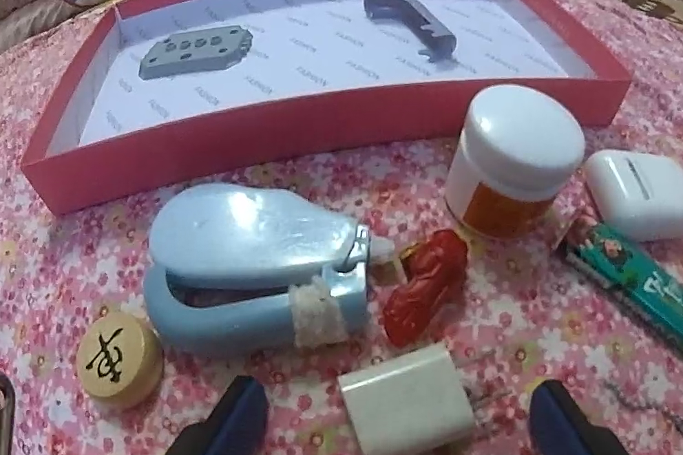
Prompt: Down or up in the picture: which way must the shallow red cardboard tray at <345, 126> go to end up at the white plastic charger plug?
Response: down

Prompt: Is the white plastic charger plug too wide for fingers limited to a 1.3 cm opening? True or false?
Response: true

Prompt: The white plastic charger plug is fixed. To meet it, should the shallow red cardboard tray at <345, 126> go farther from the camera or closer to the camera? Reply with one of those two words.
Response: closer

